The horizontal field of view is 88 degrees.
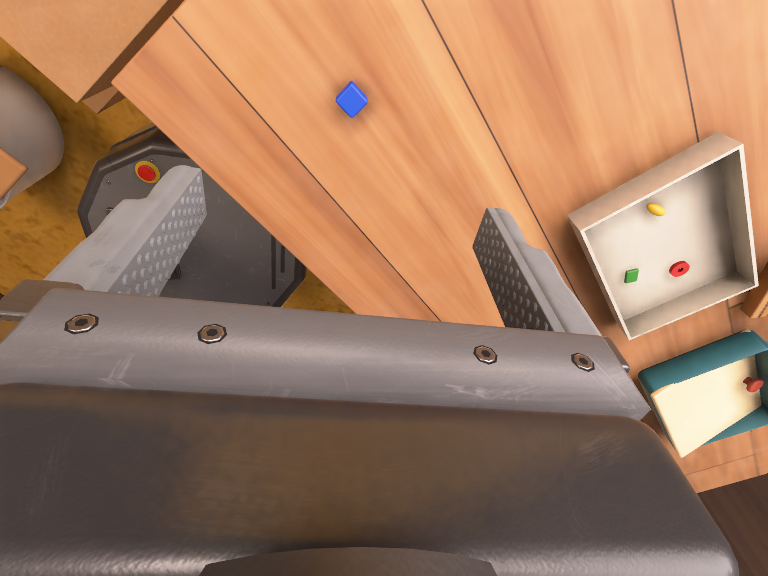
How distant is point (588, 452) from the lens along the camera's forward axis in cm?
6.2

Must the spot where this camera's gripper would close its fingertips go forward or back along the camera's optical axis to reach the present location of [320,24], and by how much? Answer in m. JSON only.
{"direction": "forward", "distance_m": 0.109}

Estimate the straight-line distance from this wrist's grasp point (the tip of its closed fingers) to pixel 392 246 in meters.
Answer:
0.23

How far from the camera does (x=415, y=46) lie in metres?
0.28

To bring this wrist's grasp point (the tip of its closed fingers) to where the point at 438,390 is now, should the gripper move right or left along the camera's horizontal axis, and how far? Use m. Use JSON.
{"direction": "right", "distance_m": 0.024}

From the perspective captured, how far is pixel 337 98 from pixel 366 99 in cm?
2.1

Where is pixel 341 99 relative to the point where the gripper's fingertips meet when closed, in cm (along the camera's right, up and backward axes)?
(-1.7, 10.6, -12.8)

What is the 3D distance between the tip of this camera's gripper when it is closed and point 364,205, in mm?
200

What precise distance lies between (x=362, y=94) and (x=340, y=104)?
0.058 feet

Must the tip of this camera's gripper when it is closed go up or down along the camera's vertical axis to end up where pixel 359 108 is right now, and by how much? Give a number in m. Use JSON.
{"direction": "up", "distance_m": 0.102}

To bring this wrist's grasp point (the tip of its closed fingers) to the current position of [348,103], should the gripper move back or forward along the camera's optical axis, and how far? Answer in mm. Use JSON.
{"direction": "forward", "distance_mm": 130}

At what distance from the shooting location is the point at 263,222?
362 mm

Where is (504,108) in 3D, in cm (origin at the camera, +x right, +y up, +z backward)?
(9.4, 14.0, -31.0)

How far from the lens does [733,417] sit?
0.58 meters

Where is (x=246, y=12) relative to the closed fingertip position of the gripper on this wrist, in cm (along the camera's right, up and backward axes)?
(-7.7, 15.2, -10.2)

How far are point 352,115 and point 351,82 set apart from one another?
22 millimetres

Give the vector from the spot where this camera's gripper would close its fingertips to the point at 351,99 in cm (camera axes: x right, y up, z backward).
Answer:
(-0.9, 10.6, -12.8)

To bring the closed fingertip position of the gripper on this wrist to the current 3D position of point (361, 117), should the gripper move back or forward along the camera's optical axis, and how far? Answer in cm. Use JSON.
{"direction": "forward", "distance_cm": 14.8}

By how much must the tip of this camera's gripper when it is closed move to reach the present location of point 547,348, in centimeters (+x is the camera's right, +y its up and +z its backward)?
(4.8, -4.4, 7.9)

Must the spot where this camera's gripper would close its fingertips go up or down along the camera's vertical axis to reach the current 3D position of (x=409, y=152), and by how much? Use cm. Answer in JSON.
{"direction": "up", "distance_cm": 8.1}
